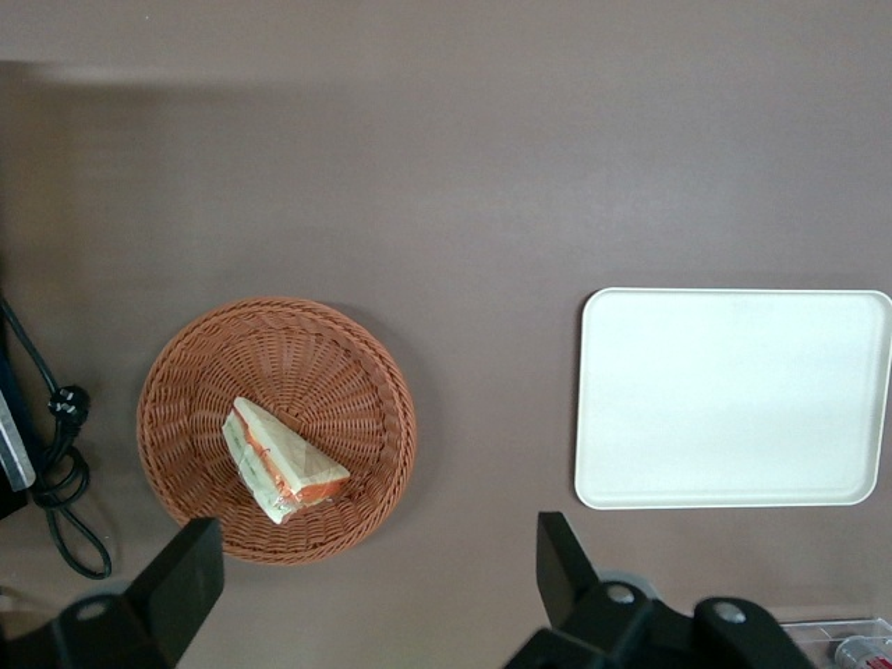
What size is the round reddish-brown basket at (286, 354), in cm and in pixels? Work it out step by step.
Actual size ≈ 28.9 cm
Opposite edges: (138, 431), (414, 431)
Size in the image = 414 - 138 = 276 px
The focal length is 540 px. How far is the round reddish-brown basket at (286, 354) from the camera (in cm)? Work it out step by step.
Depth = focal length · actual size / size in the image = 540 · 28.9 / 276 = 56.5 cm
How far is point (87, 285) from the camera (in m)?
0.597
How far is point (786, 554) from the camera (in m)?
0.676
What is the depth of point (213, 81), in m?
0.577
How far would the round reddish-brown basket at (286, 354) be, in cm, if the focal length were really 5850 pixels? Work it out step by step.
Depth = focal length · actual size / size in the image = 5850 · 28.9 / 276 = 612.6 cm
